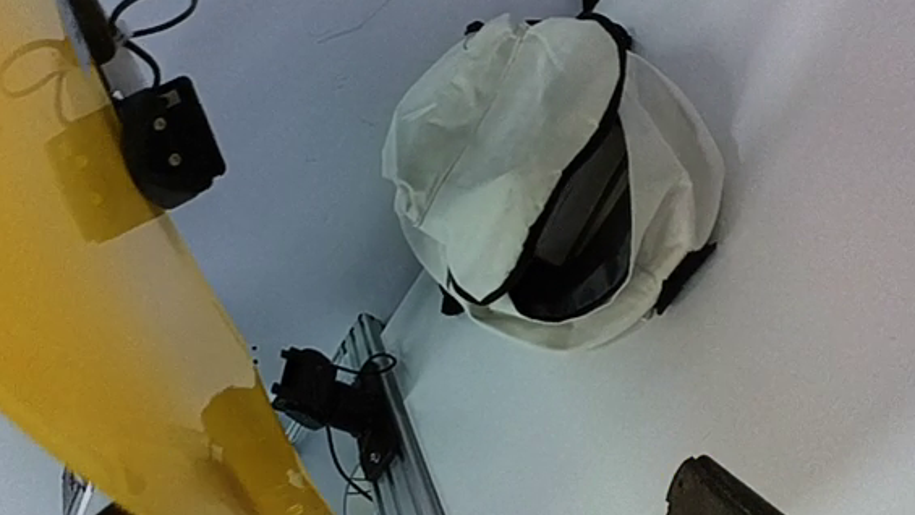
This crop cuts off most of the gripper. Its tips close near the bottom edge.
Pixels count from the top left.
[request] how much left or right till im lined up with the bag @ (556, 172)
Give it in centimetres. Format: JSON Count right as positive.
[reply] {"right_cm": 7.9}
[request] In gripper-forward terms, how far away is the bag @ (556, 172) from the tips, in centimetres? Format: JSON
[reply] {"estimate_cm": 30.0}
